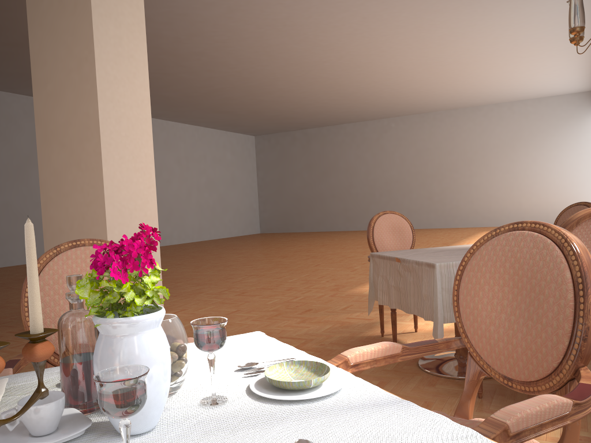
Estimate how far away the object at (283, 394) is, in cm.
90.7
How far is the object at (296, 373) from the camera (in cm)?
90.6
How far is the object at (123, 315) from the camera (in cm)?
75.1
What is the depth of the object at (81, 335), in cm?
84.1
